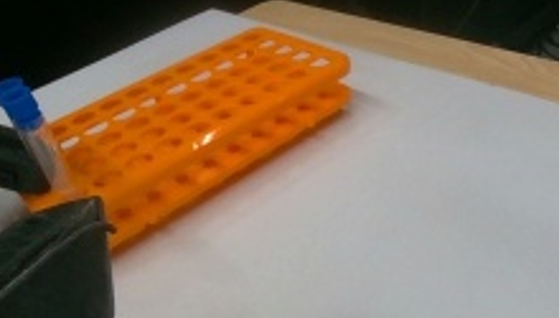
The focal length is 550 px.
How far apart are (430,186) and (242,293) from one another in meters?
0.139

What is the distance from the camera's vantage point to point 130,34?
1252mm

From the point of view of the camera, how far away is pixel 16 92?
0.297m

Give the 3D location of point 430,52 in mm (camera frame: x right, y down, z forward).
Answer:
(152, -107, 549)

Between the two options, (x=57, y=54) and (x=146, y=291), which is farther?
(x=57, y=54)

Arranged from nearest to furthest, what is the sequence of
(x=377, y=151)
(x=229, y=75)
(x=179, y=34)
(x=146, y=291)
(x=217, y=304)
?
1. (x=217, y=304)
2. (x=146, y=291)
3. (x=377, y=151)
4. (x=229, y=75)
5. (x=179, y=34)

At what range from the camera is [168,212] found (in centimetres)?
38.5

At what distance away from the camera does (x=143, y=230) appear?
376 mm

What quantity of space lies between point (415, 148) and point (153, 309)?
0.206 m

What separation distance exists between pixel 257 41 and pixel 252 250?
0.211m

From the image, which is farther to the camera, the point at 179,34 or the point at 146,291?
the point at 179,34

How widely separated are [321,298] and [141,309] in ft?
0.341

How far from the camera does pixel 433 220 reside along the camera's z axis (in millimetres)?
329

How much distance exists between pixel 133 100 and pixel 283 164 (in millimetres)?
124

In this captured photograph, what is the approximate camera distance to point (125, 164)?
1.176 feet

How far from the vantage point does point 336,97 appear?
0.431 m

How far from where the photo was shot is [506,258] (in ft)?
0.959

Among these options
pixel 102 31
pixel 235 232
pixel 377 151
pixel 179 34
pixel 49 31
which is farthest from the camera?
pixel 102 31

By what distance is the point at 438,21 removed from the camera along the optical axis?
64.97 inches

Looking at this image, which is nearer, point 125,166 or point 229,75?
point 125,166

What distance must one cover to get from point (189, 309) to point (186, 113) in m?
0.147

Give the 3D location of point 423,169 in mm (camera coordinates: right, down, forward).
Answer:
(98, 7, 371)

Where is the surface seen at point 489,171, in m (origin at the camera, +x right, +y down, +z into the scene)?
(0.139, 0.008, 0.355)
